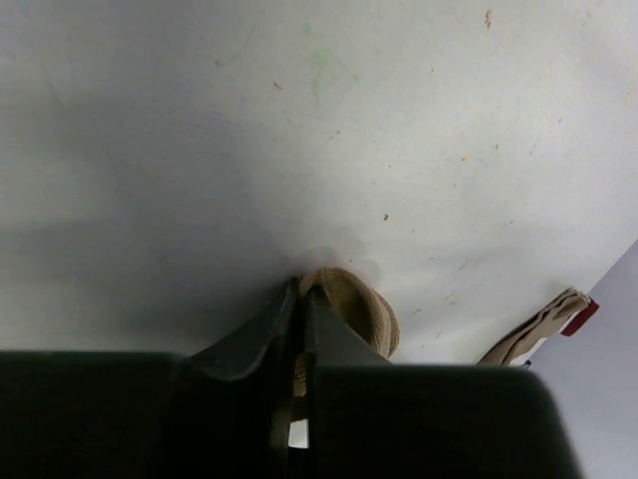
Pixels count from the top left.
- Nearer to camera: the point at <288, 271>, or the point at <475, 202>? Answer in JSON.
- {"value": "point at <288, 271>"}
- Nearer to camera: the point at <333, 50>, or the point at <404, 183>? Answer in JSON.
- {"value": "point at <333, 50>"}
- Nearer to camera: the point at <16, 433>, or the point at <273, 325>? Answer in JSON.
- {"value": "point at <16, 433>"}
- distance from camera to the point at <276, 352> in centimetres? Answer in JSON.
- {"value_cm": 8.3}
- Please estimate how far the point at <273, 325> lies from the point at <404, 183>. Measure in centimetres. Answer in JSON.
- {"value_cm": 8.4}
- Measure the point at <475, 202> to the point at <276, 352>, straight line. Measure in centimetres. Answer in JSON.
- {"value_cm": 15.0}
